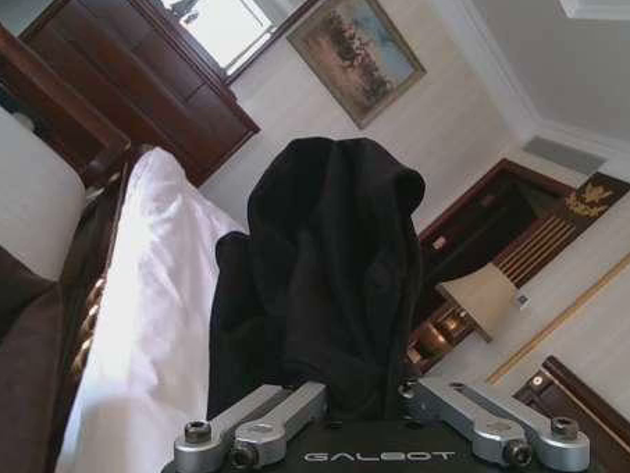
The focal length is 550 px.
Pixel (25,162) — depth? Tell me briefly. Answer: Depth: 1.28 m.
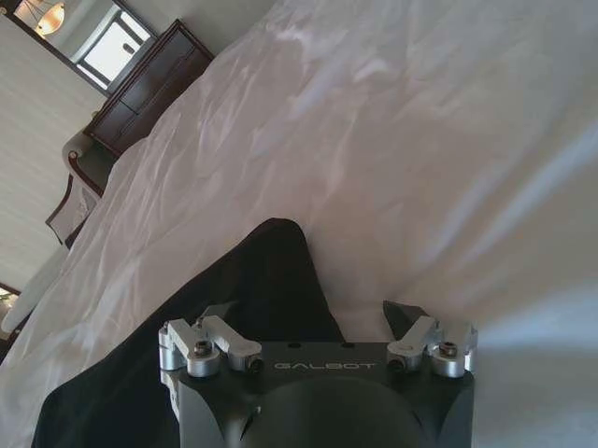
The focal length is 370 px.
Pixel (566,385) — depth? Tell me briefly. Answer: Depth: 0.14 m.
